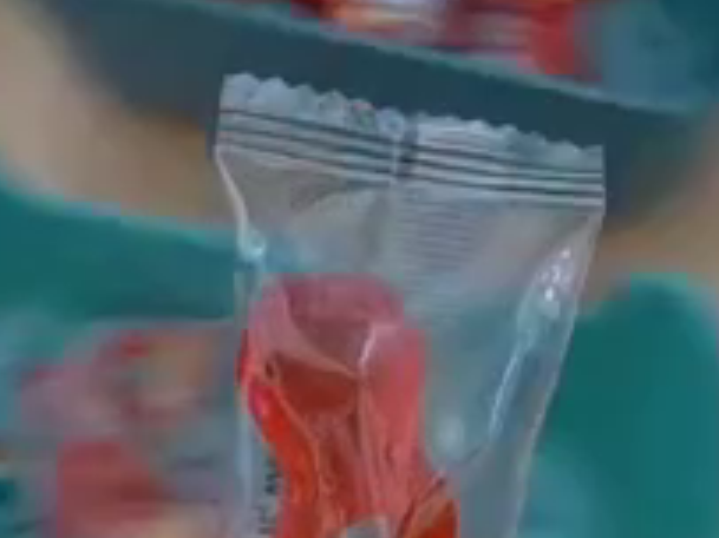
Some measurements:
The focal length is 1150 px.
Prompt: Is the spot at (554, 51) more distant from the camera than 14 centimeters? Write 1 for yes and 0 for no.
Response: 1

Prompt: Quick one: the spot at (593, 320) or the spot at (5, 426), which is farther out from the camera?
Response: The spot at (5, 426)

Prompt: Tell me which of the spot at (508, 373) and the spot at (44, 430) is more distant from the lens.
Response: The spot at (44, 430)

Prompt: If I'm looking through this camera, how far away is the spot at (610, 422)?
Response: ~25.8 centimeters

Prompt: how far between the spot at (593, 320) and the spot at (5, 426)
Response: ~14.5 centimeters

